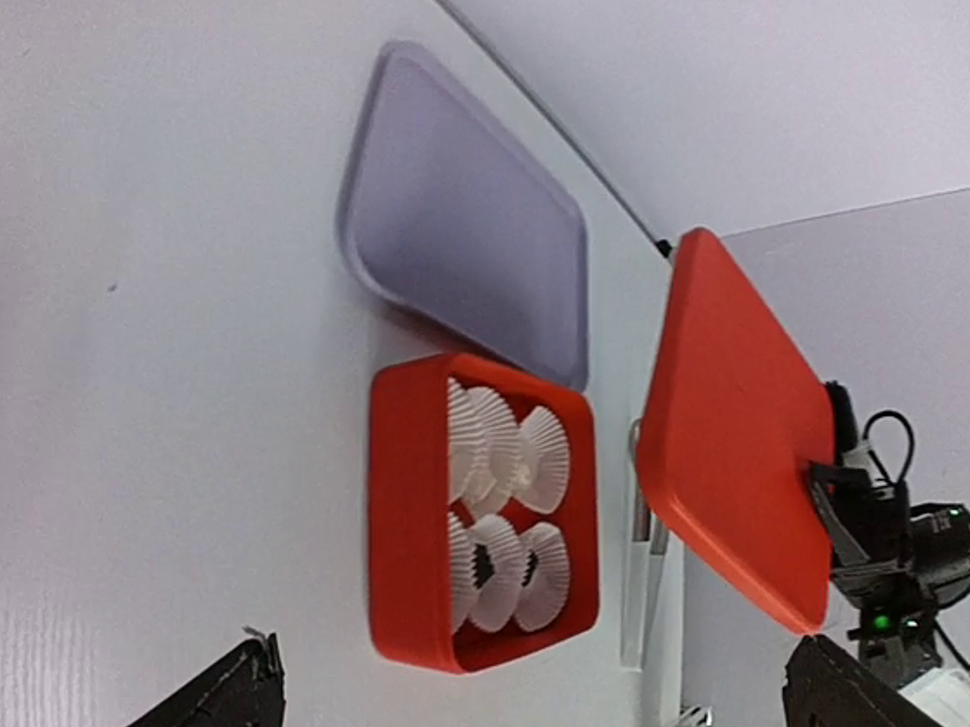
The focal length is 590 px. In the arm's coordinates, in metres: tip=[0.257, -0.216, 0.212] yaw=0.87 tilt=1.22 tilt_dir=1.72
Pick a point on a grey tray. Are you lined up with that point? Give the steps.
Grey tray: at (462, 233)
Spot straight below the gripper: (100, 586)
Offset right in the image ≈ 0.215 m
Offset up in the image ≈ 0.274 m
Image right, in the arm's axes = (cos(yaw), sin(yaw)) = (cos(0.87), sin(0.87)) = (0.645, 0.764)
Image up, in the arm's axes = (-sin(yaw), cos(yaw)) = (-0.764, 0.645)
Move = offset right × image right + offset up × image up = 0.215 × (0.645, 0.764) + 0.274 × (-0.764, 0.645) = (-0.071, 0.341) m
New position = tip + move = (0.257, -0.216) + (-0.071, 0.341) = (0.186, 0.125) m
Distance to move = √((-0.071)² + 0.341²) = 0.348 m
Lined up (within 0.02 m)? 0.348 ≥ 0.02, so no
